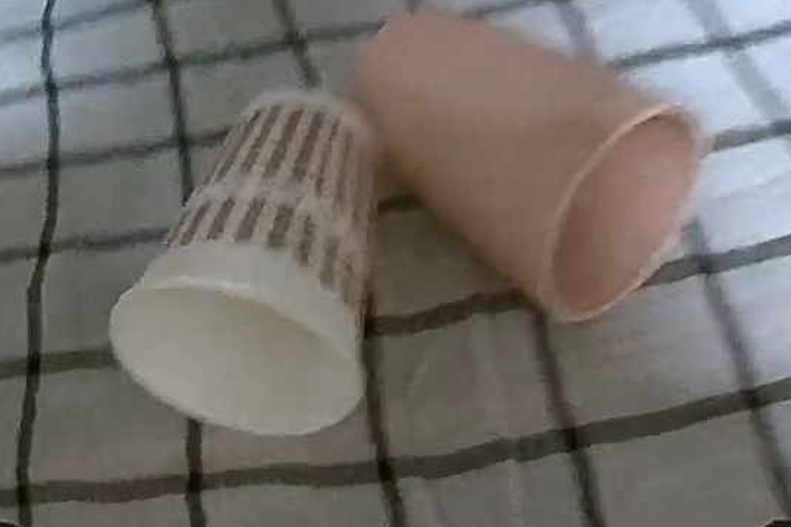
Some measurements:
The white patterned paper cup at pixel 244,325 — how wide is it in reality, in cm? 6.0 cm.
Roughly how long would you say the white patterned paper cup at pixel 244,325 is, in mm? 102 mm.
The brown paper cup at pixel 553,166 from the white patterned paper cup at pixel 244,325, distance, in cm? 9.4 cm.
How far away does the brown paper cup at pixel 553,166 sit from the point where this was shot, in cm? 23.9 cm.
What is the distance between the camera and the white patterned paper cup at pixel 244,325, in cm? 24.1 cm.
